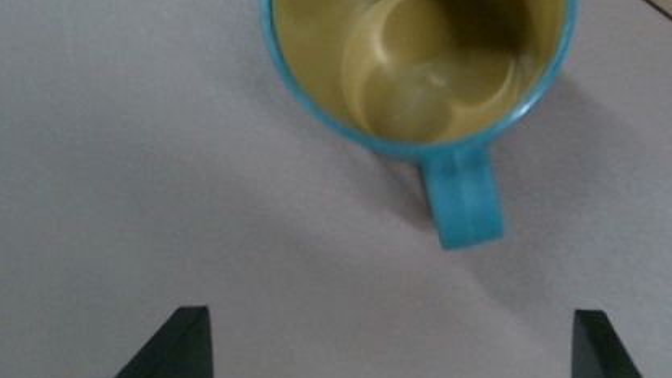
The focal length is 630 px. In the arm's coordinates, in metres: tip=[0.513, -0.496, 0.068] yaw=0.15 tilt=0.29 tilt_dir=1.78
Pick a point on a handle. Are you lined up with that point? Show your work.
Handle: at (463, 197)
Going straight down, the gripper lands at: (409, 312)
Error right in the image ≈ 0.020 m
Error up in the image ≈ 0.038 m
Image right, in the arm's axes = (cos(yaw), sin(yaw)) = (cos(0.15), sin(0.15)) = (0.989, 0.149)
Image up, in the arm's axes = (-sin(yaw), cos(yaw)) = (-0.149, 0.989)
Move = error right × image right + error up × image up = 0.020 × (0.989, 0.149) + 0.038 × (-0.149, 0.989) = (0.014, 0.041) m
Target = tip + move = (0.513, -0.496) + (0.014, 0.041) = (0.527, -0.455) m
Length of the move = √(0.014² + 0.041²) = 0.043 m
Lined up (within 0.02 m)? 0.043 ≥ 0.02, so no
